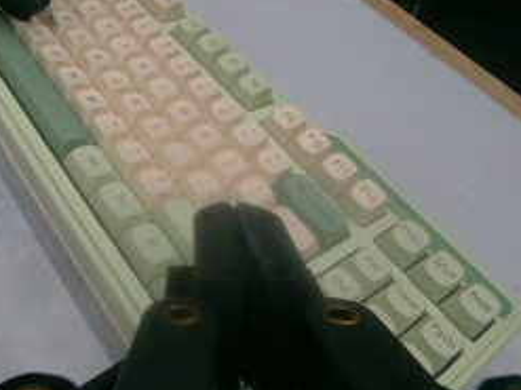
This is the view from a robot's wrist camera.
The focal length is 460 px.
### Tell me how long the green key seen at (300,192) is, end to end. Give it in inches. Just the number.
1.4

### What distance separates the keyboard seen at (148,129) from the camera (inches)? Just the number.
8.4

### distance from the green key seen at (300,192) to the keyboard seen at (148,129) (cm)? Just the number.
7.6

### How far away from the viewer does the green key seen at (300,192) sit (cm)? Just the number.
20.7

